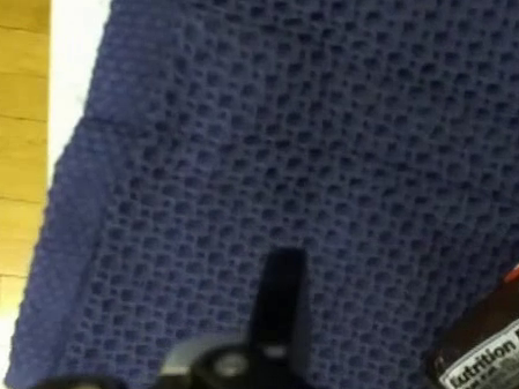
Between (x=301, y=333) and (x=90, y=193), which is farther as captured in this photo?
(x=90, y=193)

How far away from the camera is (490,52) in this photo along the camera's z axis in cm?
18.4

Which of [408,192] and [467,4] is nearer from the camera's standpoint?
[467,4]

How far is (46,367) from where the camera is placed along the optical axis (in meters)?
0.226

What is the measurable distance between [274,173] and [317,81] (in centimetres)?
2.5

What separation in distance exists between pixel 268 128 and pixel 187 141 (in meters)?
0.019

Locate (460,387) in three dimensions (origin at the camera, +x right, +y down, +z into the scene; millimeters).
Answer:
(47, 45, 194)

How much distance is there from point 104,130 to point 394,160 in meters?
0.067

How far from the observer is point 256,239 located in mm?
210

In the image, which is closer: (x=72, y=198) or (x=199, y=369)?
(x=199, y=369)

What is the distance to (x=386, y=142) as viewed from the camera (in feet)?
0.641

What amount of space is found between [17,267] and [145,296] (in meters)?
1.053

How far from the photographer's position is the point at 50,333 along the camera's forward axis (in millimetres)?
222

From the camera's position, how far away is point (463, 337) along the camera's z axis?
0.637 ft

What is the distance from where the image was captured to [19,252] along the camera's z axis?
121.5 cm

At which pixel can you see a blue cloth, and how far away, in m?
(382,66), 0.187 m

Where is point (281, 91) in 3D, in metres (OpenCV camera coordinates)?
(0.005, -0.023, 0.191)

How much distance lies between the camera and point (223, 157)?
0.200m
